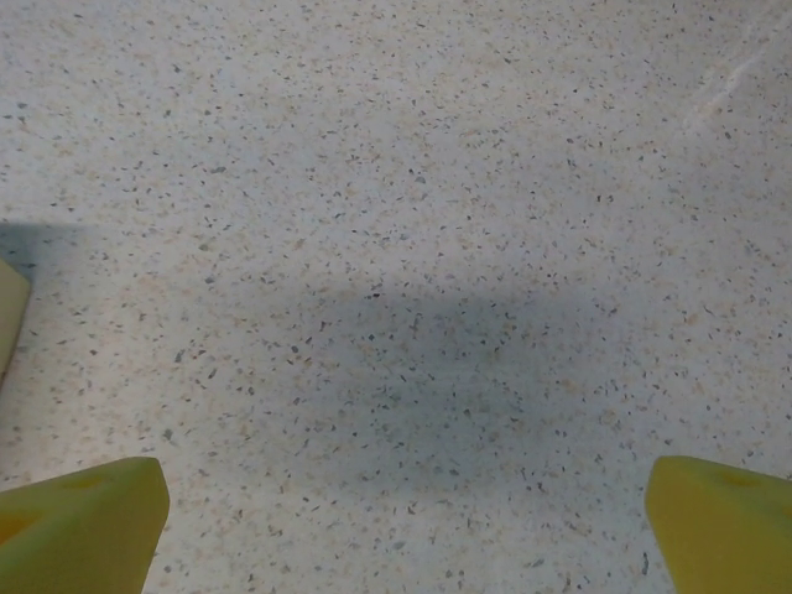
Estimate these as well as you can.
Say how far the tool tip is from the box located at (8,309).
19.1 centimeters.

